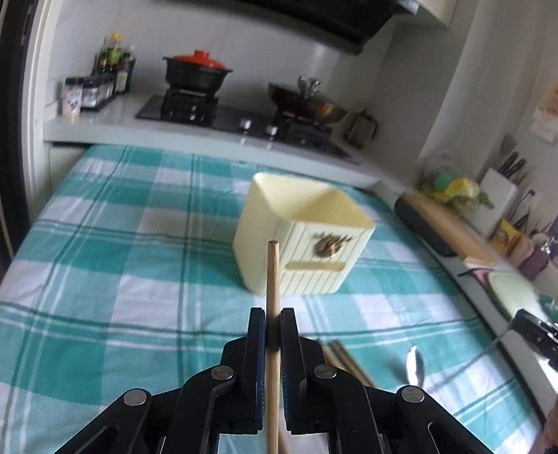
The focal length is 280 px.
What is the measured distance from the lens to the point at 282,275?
0.37m

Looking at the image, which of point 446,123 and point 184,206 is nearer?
point 184,206

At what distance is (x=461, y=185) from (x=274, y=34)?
3.246 feet

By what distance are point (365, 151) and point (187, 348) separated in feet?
4.20

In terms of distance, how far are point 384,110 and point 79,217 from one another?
130.4 centimetres

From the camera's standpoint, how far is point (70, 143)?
1.906 ft

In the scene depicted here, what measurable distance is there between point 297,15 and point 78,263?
3.862ft

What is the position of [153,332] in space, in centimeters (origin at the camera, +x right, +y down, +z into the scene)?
(-13.7, 11.5, 27.3)

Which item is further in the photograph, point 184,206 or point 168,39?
point 168,39

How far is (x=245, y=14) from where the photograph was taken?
0.96 metres

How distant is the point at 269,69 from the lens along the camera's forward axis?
3.741 ft

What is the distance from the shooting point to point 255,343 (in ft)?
0.31

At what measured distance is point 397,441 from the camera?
0.192 ft

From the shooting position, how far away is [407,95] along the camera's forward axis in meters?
1.08

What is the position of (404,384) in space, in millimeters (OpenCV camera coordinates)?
(175, 212, 317)

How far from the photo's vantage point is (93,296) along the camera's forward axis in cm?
27.6

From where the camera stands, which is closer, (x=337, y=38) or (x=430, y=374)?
(x=430, y=374)

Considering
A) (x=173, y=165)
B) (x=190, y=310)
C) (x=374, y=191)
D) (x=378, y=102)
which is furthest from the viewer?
(x=378, y=102)

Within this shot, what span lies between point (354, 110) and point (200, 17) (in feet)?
2.89

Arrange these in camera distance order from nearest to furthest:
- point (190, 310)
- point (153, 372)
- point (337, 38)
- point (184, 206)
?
1. point (153, 372)
2. point (190, 310)
3. point (184, 206)
4. point (337, 38)

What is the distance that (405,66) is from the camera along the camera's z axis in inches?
42.64

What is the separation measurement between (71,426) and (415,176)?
123.2 centimetres

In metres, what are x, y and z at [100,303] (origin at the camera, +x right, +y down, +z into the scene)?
(-0.208, 0.086, 0.273)
